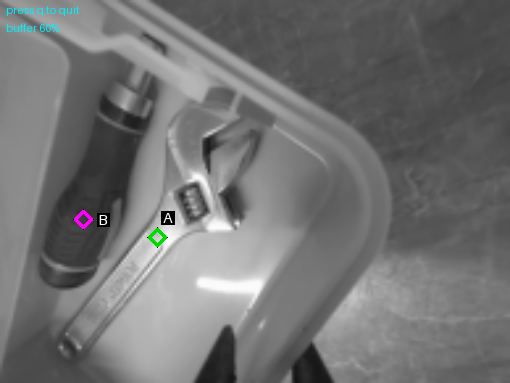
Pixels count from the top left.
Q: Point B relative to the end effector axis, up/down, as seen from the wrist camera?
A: Up 2.6 cm
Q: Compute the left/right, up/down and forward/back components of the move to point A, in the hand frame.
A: Left 6.4 cm, then up 0.8 cm, then forward 5.7 cm
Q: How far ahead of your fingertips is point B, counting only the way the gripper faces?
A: 4.5 cm
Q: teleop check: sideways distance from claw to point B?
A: Left 9.4 cm
